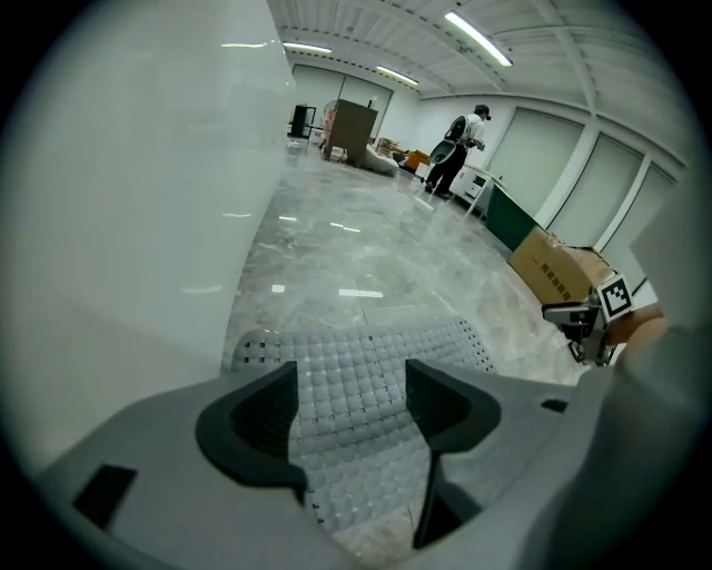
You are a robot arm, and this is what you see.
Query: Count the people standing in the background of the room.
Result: There is one person standing in the background.
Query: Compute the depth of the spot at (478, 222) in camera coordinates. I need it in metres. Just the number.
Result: 2.256
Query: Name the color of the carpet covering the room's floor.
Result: No carpet; it's shiny grey tile.
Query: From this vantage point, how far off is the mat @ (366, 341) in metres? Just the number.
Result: 0.364
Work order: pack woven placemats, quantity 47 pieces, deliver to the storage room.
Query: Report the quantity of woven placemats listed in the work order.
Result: 47 pieces
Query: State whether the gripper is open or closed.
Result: The gripper is open.
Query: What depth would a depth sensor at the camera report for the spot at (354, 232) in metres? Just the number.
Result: 0.693
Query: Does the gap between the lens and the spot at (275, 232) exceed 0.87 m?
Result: No
